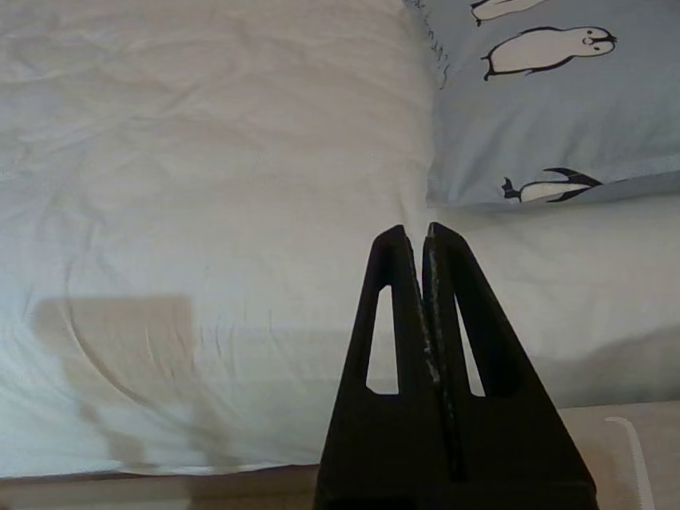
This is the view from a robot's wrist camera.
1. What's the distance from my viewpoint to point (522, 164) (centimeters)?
44.3 cm
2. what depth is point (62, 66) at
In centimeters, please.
77.5 cm
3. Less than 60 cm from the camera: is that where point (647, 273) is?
yes
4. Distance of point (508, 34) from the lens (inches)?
19.7 in
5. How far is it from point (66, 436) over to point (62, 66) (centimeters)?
52.3 cm
